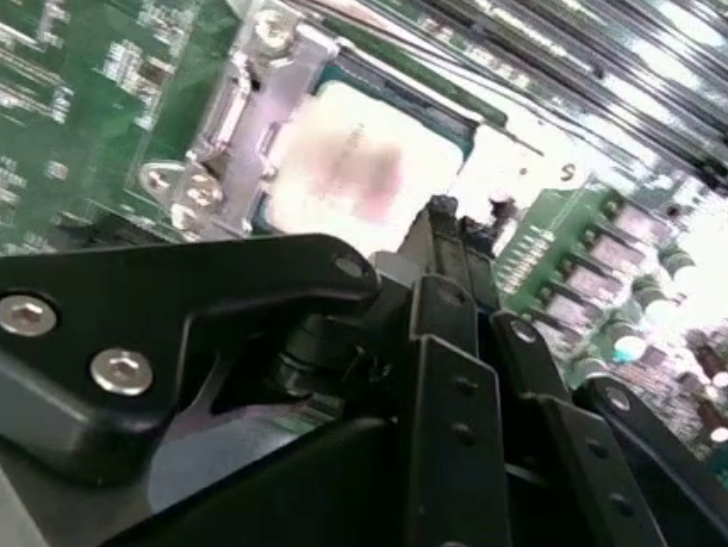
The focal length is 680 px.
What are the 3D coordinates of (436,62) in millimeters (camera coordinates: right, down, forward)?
(18, -51, 163)

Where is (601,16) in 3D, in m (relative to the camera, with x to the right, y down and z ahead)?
(0.055, -0.060, 0.156)

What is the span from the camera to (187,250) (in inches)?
3.77

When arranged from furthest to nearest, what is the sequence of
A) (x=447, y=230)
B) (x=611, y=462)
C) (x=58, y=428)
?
1. (x=447, y=230)
2. (x=611, y=462)
3. (x=58, y=428)

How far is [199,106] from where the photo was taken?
174mm

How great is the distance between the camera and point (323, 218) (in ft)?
0.58

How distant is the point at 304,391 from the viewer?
0.11m

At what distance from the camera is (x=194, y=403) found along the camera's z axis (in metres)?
0.09

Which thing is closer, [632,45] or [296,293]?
[296,293]

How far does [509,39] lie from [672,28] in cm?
3.8

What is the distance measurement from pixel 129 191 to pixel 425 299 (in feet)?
0.35

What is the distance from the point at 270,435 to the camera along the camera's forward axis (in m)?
0.22

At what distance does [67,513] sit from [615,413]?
0.08m

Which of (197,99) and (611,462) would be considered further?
(197,99)

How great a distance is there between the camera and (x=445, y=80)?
16.4 cm

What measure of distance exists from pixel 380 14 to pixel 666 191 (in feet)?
0.29

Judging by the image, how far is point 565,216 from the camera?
7.16 inches

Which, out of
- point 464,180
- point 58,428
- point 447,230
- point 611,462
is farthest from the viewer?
point 464,180

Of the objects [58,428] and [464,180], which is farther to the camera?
[464,180]

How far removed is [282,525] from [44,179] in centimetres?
15.2

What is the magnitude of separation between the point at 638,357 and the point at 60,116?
0.582ft

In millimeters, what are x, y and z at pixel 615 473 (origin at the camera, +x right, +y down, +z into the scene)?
(33, 26, 86)

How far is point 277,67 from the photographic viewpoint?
0.532 ft
